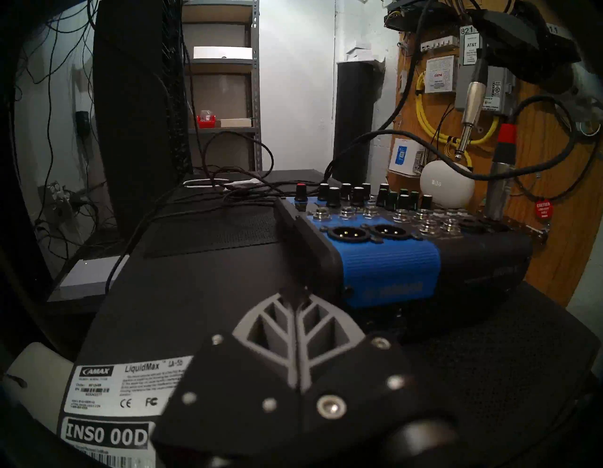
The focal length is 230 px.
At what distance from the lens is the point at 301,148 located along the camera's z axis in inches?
70.33

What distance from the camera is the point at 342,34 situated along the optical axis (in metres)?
1.49

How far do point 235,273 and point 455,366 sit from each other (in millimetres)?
154

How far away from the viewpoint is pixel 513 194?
31.88 inches

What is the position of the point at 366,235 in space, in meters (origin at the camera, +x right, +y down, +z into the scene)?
(0.034, 0.002, 0.116)

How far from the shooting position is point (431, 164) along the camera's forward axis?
41.92 inches

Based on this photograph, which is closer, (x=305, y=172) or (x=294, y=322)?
(x=294, y=322)

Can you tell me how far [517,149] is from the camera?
759mm

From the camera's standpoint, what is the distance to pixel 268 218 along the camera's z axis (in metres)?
0.28

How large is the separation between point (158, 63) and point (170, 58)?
0.425ft

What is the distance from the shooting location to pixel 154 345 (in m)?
0.11

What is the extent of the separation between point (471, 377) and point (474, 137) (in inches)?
47.74

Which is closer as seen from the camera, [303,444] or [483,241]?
[303,444]

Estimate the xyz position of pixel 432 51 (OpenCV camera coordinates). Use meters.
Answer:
(0.660, -0.908, 0.968)

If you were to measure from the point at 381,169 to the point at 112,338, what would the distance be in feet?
5.80

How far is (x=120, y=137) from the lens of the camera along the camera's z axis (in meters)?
0.38

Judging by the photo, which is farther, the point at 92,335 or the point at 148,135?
the point at 148,135

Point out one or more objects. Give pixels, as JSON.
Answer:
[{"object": "red-collared plug", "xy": [506, 137]}]
